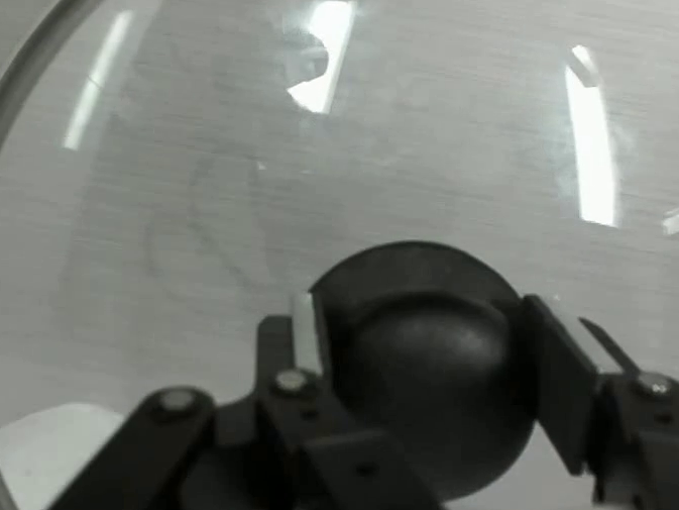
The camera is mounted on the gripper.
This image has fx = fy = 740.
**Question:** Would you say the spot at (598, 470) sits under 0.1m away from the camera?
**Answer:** No.

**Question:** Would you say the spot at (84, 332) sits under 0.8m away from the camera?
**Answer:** Yes.

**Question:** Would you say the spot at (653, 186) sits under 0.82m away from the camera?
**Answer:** Yes.

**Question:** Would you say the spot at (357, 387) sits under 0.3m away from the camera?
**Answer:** Yes.

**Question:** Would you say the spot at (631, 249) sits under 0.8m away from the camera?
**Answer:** Yes.

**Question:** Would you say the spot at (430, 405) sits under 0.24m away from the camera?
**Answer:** Yes.

